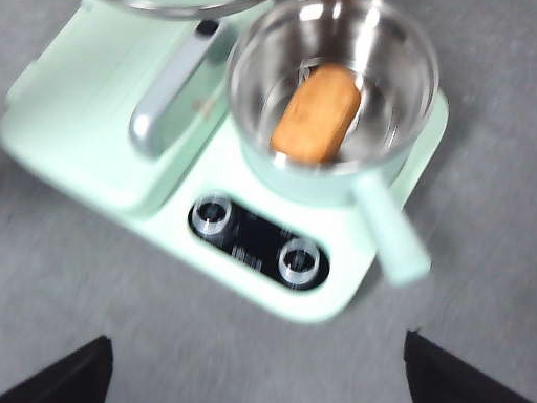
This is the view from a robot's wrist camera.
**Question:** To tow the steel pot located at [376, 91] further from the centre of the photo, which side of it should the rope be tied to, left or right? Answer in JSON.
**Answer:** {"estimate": "right"}

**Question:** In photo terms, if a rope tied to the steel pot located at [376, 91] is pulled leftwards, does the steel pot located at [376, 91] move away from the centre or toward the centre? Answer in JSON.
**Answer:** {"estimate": "toward the centre"}

